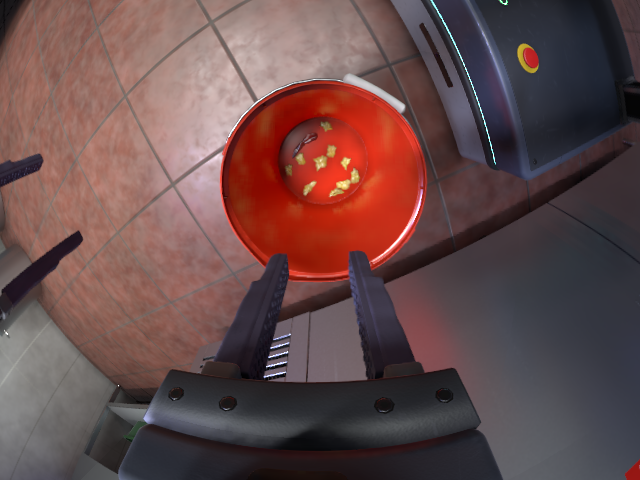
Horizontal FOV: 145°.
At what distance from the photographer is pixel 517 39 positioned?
0.667 ft

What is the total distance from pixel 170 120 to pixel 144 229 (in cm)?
33.3

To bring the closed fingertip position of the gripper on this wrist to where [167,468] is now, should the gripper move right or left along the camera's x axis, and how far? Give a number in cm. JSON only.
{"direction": "left", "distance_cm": 3.0}

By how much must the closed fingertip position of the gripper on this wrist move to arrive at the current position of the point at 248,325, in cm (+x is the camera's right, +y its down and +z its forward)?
(-2.7, 1.8, -7.4)

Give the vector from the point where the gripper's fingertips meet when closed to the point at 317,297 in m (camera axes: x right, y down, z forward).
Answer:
(-0.006, 0.152, 0.558)

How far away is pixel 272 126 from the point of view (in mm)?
384

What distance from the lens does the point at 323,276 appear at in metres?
0.387

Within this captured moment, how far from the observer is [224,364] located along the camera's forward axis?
0.070 meters

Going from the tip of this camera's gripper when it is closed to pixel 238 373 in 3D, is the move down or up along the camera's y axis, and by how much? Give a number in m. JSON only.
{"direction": "down", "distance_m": 0.027}

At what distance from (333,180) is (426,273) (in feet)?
0.979

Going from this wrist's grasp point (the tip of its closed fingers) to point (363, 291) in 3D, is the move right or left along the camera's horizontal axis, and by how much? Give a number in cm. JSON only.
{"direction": "right", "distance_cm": 2.1}

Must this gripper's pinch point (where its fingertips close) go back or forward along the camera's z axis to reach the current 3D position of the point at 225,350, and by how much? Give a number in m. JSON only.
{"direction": "back", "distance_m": 0.088}

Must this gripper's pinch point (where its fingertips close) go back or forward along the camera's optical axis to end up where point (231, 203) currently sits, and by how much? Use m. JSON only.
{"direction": "forward", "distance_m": 0.170}

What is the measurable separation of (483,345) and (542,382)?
0.120 meters

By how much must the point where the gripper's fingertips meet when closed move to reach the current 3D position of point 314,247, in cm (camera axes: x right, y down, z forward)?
(-0.9, -0.3, 27.6)

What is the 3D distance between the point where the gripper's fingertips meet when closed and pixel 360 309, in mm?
64

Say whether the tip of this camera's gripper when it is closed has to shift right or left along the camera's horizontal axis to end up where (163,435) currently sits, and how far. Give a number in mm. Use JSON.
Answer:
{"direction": "left", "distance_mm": 34}

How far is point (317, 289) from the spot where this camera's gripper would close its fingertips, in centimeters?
55.9

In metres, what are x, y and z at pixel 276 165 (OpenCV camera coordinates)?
(-0.097, -0.166, 0.541)

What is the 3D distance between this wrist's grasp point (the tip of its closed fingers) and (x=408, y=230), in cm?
22.7
